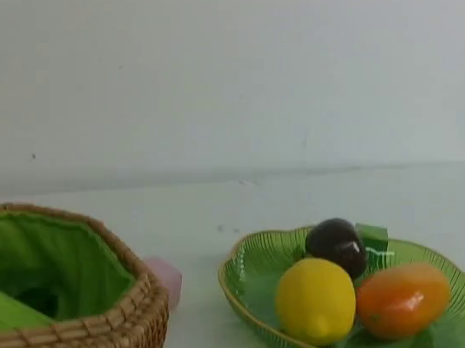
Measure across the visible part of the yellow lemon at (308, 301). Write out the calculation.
Actual span ≈ 6.2 cm
Opposite edges: (275, 301), (355, 301)
Apparent span = 355 - 275 = 80 px
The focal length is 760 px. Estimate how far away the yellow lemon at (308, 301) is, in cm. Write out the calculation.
Depth = focal length * actual span / apparent span = 760 * 6.2 / 80 = 58.9 cm
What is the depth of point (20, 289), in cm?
47.6
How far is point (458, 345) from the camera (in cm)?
62.8
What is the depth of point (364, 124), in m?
1.014
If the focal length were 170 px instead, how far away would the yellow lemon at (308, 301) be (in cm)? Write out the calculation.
Depth = focal length * actual span / apparent span = 170 * 6.2 / 80 = 13.2 cm
